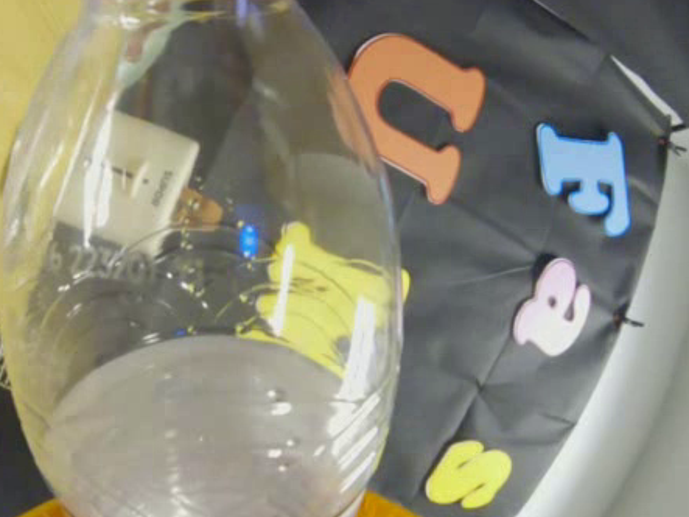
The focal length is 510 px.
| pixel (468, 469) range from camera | 117.6 centimeters |
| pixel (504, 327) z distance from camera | 115.8 centimeters |
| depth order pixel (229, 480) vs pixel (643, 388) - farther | pixel (643, 388) |
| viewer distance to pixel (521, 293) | 117.2 centimeters |
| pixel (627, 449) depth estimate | 192.5 centimeters |
